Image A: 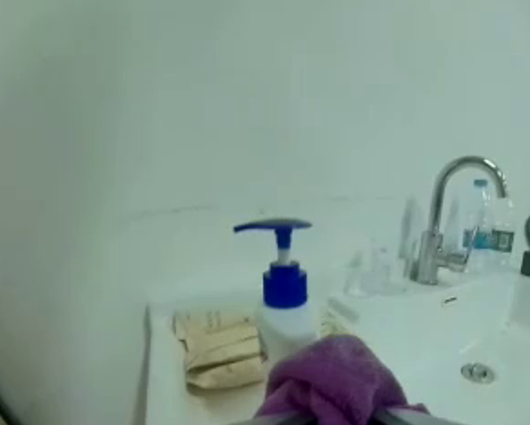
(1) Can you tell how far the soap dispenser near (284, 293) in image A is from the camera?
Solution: About 0.180 metres.
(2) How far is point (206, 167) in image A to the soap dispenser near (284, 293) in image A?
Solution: About 0.278 metres.
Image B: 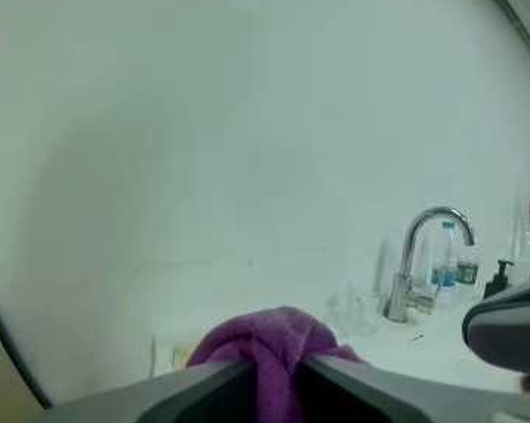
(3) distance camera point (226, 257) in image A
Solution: About 0.426 metres.
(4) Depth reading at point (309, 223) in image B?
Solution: About 0.429 metres.
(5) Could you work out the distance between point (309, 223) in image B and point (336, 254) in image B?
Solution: About 0.092 metres.
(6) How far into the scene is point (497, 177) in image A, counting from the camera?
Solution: About 0.404 metres.
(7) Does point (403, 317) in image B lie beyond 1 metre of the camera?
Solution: No.
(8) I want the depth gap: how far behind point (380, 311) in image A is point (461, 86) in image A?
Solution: About 0.172 metres.
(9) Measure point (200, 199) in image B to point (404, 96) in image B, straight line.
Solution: About 0.565 metres.
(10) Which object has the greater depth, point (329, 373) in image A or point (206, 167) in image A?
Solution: Point (206, 167) in image A.
